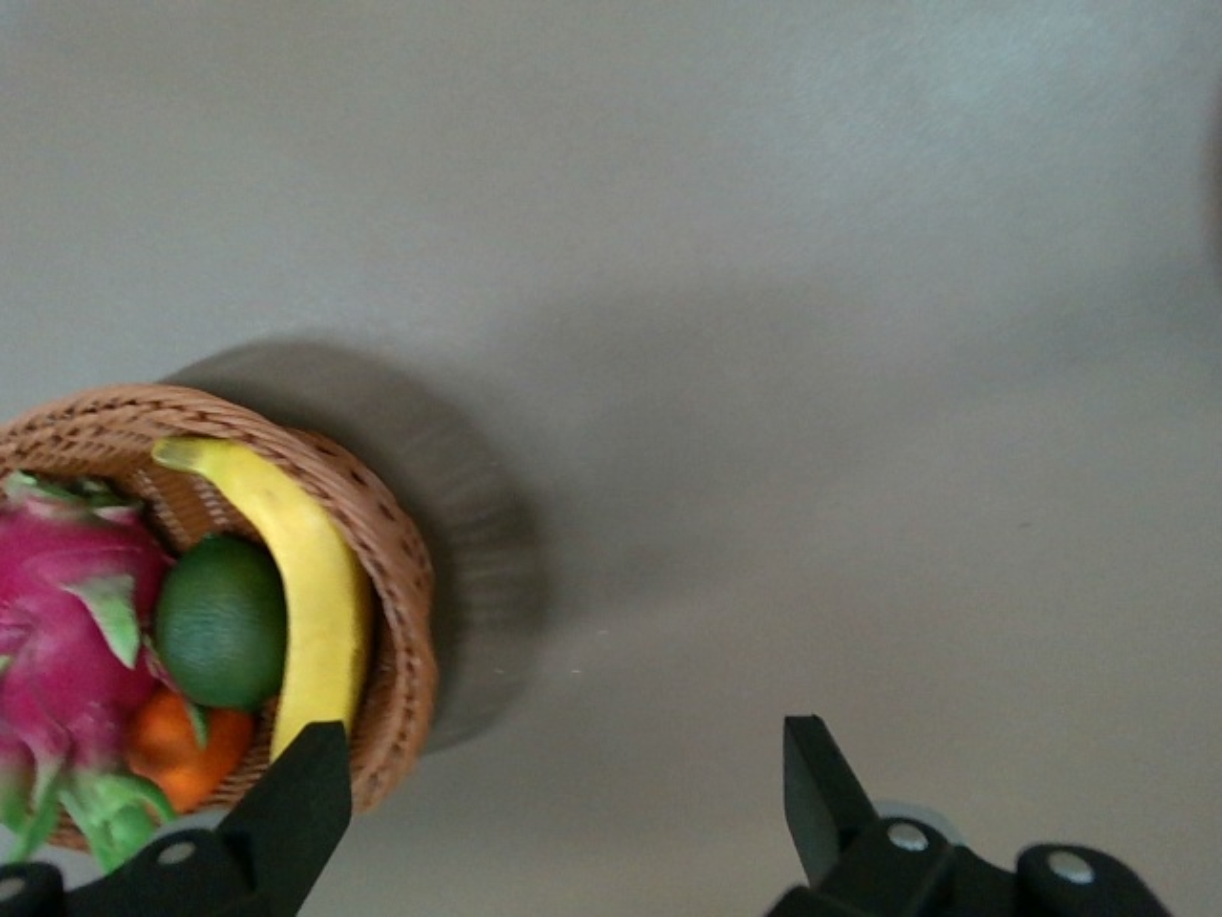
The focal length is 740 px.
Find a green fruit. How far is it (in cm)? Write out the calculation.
Pixel: (222, 621)
Opposite edges: (220, 535), (220, 705)
Apparent span = 705 - 535 = 170 px
Physical span ~ 8.2 cm
Distance = focal length * physical span / apparent span = 740 * 8.2 / 170 = 35.7 cm
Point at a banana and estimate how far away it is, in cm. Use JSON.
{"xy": [325, 577], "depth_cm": 34.4}
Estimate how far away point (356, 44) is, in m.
0.322
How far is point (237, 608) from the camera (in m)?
0.347
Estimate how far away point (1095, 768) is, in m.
0.355
